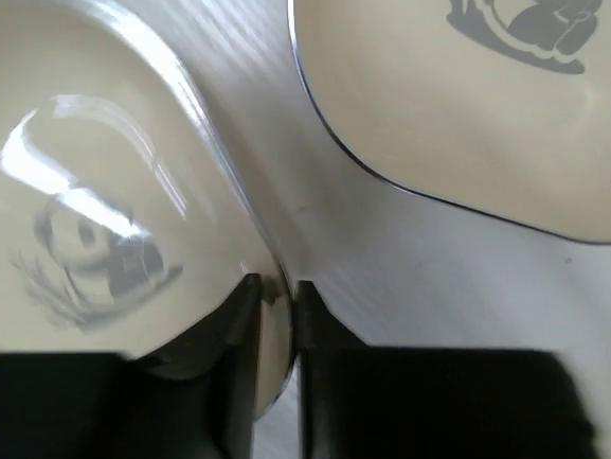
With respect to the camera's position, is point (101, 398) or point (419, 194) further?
point (419, 194)

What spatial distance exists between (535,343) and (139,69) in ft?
0.60

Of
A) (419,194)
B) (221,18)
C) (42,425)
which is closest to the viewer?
(42,425)

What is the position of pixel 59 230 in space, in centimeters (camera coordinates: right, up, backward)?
(-8.8, 0.0, -14.6)

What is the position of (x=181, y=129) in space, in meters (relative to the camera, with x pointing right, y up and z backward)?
(-0.041, 0.033, -0.138)

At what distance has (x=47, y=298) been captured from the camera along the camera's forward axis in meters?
0.15

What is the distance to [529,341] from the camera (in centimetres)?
17.2

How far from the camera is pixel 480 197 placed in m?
0.15

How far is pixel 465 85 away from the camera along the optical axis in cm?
14.0

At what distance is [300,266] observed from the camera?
0.16m

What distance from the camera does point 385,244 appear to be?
0.512ft

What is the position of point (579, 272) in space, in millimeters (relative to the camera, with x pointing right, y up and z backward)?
(107, -17, -163)

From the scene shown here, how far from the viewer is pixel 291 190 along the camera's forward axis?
148 millimetres

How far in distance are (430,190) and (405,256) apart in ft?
0.09

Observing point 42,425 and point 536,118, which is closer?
point 42,425

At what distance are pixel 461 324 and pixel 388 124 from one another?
0.09m

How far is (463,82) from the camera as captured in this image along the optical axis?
0.14 metres

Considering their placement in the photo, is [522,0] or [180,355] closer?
[180,355]

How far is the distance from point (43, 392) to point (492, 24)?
15.2 cm

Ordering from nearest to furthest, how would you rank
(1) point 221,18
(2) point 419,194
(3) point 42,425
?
(3) point 42,425
(1) point 221,18
(2) point 419,194

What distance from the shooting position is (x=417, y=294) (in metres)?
0.16

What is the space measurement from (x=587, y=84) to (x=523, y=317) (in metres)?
0.09

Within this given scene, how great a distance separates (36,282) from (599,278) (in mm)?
217
